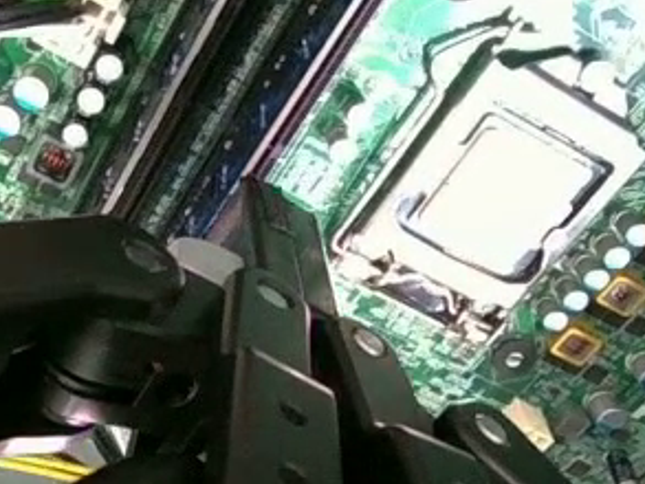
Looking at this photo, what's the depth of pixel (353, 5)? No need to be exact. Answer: 182 millimetres
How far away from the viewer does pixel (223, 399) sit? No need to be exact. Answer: 90 millimetres
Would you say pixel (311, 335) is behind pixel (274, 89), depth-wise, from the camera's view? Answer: No
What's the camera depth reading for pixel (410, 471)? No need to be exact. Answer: 95 millimetres
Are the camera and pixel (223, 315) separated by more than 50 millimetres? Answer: Yes
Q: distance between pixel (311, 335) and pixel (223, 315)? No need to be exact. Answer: 20 millimetres
